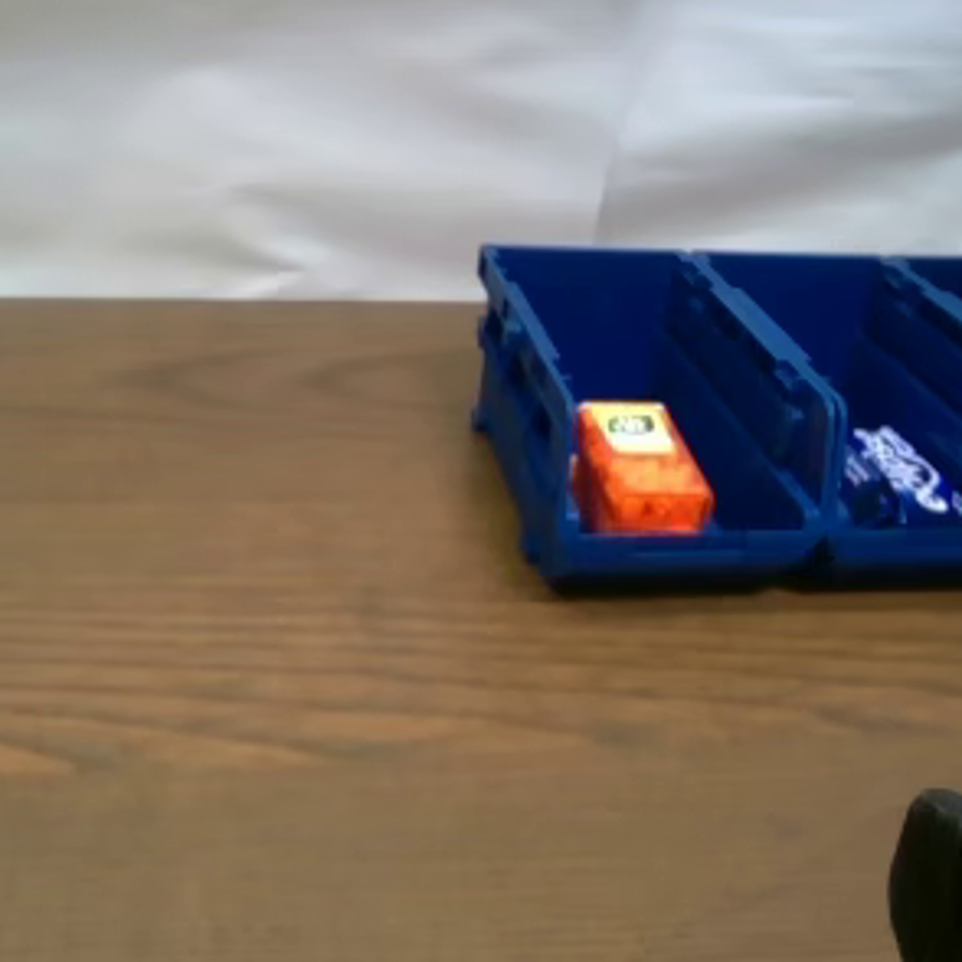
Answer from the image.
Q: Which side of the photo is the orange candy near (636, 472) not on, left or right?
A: left
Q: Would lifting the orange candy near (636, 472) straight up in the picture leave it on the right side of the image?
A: yes
